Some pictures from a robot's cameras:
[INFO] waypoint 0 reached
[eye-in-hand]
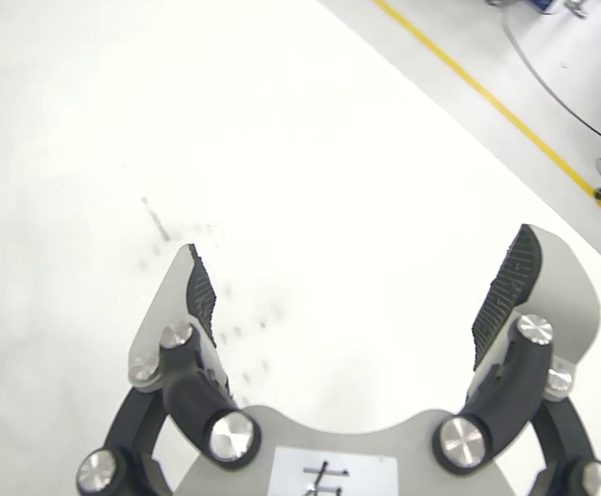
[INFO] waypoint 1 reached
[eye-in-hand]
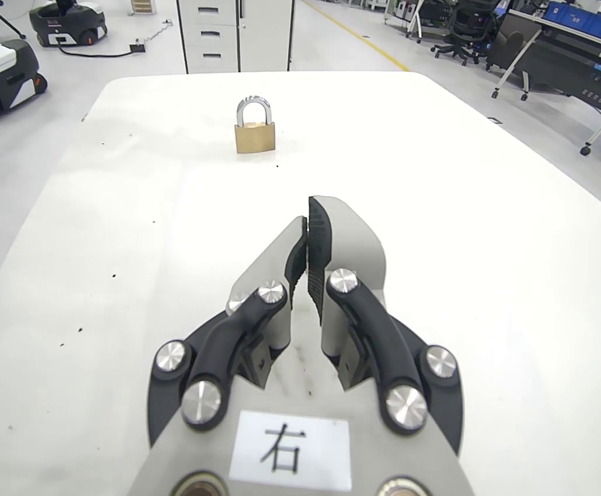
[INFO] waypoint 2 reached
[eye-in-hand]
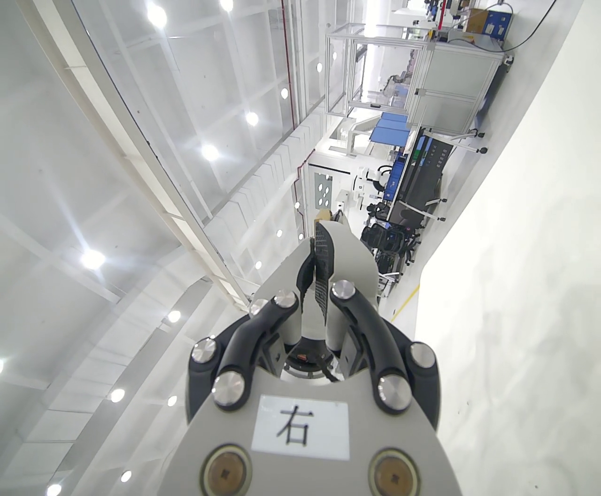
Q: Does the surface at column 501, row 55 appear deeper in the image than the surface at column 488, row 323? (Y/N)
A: Y
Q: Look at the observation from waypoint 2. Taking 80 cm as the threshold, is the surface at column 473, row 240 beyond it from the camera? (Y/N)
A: N
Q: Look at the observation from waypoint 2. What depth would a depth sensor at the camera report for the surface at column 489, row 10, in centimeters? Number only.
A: 219.3
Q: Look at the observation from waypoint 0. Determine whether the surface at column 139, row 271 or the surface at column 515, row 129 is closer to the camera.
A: surface at column 139, row 271
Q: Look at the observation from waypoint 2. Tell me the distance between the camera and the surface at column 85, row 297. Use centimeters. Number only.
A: 285.2
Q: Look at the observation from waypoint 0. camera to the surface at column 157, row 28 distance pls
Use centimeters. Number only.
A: 30.5
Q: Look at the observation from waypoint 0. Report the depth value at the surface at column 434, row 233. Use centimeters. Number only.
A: 29.3
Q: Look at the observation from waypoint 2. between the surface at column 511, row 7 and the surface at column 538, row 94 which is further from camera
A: surface at column 511, row 7
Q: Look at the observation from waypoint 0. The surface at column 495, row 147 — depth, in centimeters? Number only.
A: 145.1
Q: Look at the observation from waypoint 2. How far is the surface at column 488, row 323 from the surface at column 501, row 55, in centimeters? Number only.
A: 302.2
